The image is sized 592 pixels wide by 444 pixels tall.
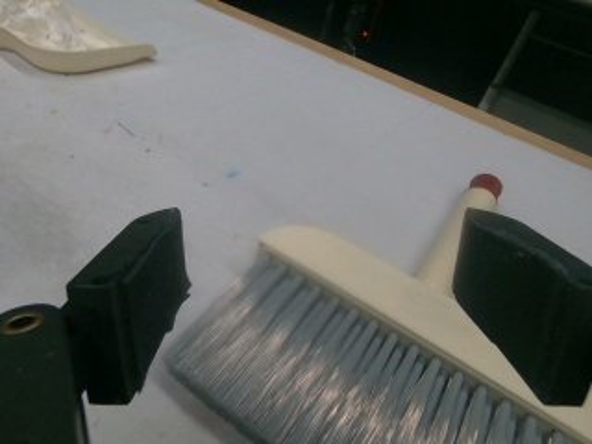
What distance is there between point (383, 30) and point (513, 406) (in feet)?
6.52

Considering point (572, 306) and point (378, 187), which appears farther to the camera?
point (378, 187)

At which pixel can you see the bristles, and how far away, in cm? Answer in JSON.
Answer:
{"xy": [348, 352], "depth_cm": 18.0}

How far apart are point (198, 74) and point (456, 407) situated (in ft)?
1.11

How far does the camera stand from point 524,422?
0.17 m

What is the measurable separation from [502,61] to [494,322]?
5.591ft

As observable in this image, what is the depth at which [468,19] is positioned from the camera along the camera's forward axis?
5.092 ft

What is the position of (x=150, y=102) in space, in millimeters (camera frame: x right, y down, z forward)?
(-115, -95, 316)

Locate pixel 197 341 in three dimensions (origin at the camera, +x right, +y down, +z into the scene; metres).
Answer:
(-0.042, 0.050, 0.167)

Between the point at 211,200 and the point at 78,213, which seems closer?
the point at 78,213

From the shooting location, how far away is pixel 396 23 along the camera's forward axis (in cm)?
181.2

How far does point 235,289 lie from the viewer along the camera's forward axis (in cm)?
19.2

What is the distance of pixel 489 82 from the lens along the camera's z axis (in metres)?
1.56

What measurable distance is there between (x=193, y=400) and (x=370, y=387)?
0.07 metres

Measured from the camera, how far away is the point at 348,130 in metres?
0.35

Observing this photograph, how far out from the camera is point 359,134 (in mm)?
348

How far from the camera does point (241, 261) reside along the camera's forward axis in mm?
210

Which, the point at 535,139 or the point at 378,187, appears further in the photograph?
the point at 535,139
